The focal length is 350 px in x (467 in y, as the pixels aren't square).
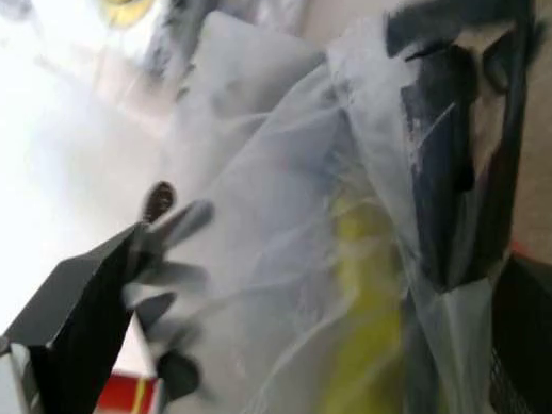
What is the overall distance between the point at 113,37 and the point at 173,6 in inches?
2.92

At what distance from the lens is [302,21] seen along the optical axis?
343 millimetres

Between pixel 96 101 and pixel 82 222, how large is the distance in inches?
7.47

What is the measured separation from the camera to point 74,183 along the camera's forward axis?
1.630ft

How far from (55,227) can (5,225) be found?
0.077m

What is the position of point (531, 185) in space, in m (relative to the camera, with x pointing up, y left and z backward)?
(0.015, -0.237, -0.333)

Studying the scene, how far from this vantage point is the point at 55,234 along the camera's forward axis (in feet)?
1.822

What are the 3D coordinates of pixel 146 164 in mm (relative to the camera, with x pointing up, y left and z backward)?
(46, 187, -492)

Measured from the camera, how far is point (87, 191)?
1.669 feet

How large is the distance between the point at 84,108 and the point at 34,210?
18.9 centimetres

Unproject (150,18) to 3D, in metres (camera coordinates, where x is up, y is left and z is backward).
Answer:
(0.135, 0.120, -0.330)

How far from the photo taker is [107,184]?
505 millimetres

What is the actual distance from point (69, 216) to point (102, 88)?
8.71 inches

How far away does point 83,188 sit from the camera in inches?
19.93

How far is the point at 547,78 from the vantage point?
0.350m

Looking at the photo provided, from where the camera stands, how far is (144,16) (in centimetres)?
33.0

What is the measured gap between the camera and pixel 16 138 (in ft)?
1.458
